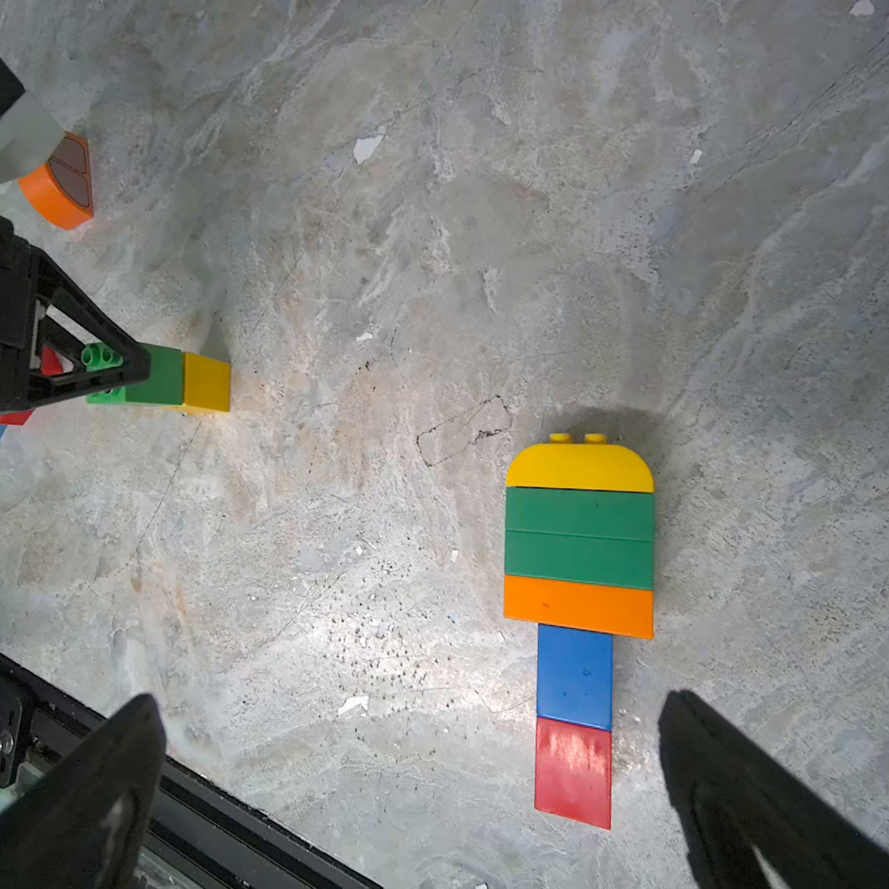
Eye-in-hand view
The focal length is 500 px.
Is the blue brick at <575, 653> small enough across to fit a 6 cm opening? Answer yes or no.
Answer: Yes.
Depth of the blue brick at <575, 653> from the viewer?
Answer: About 22.4 cm.
